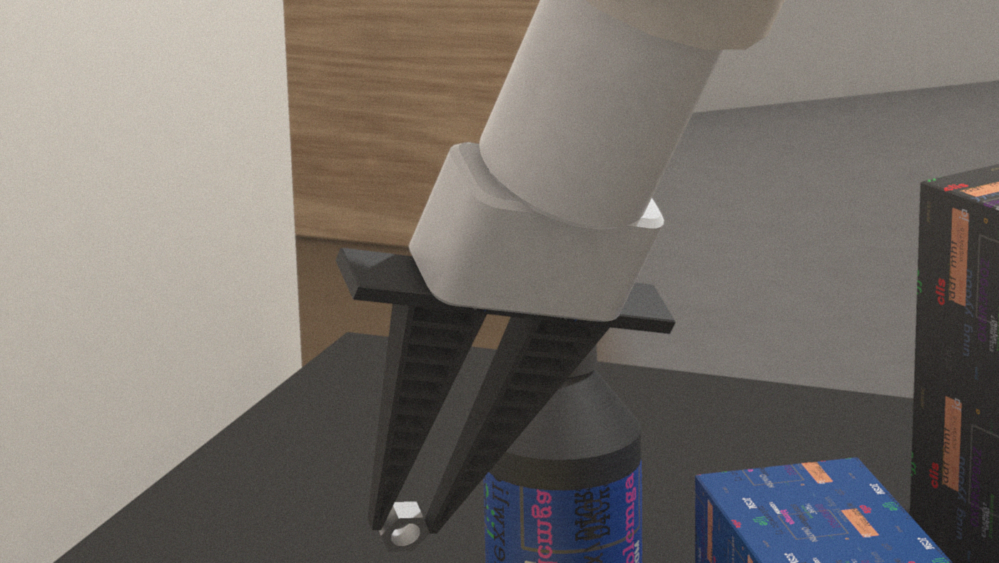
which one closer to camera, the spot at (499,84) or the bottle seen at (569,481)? bottle seen at (569,481)
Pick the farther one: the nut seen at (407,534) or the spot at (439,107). spot at (439,107)
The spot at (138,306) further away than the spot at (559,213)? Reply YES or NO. YES
